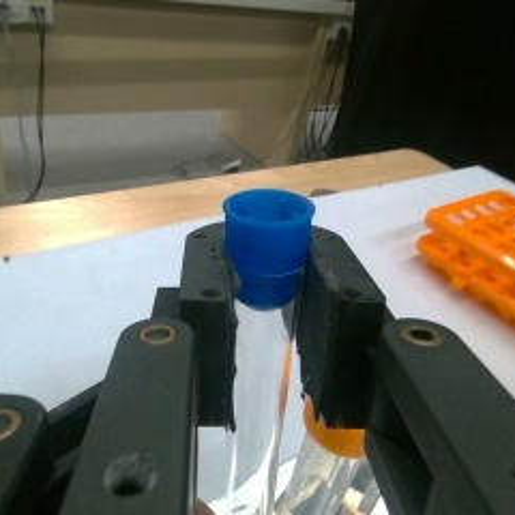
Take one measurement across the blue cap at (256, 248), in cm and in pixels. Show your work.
Physical size: about 1.7 cm
Endpoints: (226, 248), (307, 248)
Size in the image = 307 - 226 = 81 px
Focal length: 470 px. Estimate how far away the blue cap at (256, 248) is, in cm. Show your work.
Depth = focal length * physical size / size in the image = 470 * 1.7 / 81 = 9.9 cm
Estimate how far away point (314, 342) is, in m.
0.089
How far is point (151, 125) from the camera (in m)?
2.288
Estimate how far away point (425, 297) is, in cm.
36.9
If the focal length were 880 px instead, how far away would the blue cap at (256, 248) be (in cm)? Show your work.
Depth = focal length * physical size / size in the image = 880 * 1.7 / 81 = 18.5 cm
